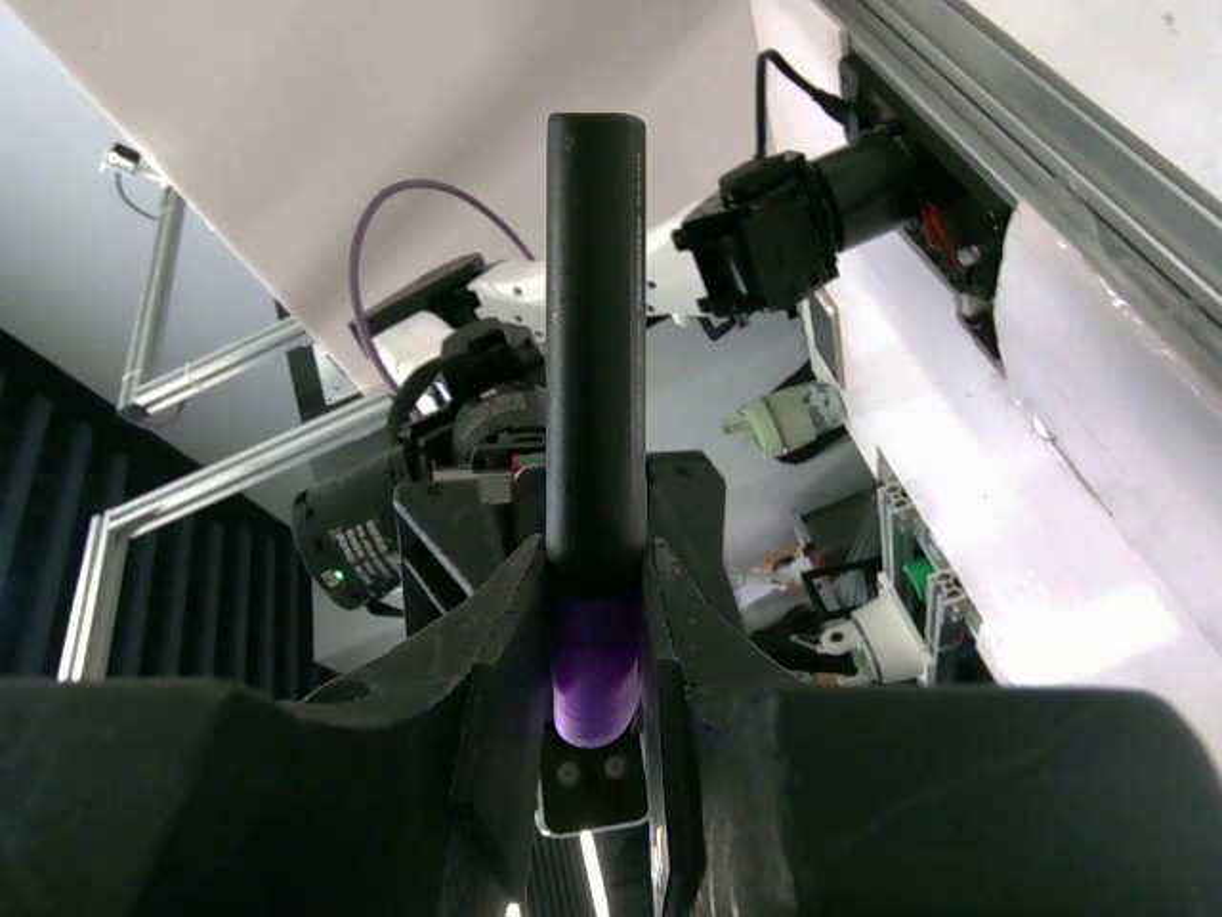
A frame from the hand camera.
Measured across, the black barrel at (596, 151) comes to 0.6 inches.
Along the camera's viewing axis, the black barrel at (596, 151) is 4.2 inches out.
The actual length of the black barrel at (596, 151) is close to 2.9 inches.
